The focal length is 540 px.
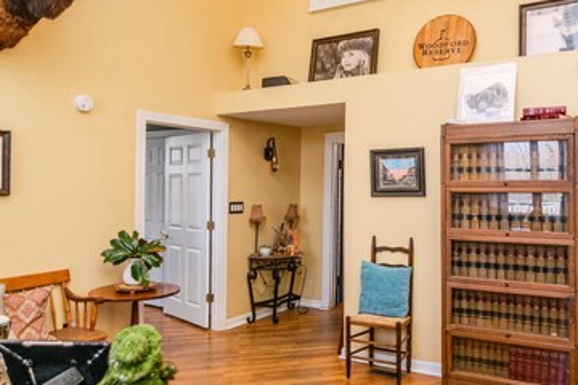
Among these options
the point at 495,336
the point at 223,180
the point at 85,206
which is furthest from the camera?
the point at 223,180

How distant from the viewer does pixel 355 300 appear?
466 cm

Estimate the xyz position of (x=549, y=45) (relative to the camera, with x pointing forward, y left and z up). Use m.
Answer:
(4.19, -2.13, 1.19)

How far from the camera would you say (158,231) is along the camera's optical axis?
21.7ft

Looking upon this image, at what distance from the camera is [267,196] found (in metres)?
6.22

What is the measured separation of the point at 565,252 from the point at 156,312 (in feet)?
15.0

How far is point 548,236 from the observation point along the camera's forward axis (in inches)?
139

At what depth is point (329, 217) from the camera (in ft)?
21.4

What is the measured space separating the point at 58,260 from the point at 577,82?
3971mm

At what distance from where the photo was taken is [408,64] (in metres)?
4.97

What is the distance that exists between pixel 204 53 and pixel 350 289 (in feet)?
8.84

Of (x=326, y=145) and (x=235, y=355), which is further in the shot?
(x=326, y=145)

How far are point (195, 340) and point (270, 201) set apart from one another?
1696mm

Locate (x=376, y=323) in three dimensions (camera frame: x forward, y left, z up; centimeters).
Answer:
(426, -68, -99)

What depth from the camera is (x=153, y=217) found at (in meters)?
6.81

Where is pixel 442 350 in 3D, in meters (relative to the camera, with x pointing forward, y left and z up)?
(3.98, -1.11, -1.13)

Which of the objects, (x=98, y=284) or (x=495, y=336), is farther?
(x=98, y=284)

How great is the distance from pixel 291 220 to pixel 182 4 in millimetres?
2685

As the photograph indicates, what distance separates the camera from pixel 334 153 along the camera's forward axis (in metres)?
6.45

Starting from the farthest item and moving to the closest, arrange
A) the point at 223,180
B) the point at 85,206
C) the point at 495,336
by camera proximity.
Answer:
1. the point at 223,180
2. the point at 85,206
3. the point at 495,336

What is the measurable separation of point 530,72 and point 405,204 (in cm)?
140

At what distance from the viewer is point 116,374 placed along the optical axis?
1237 millimetres
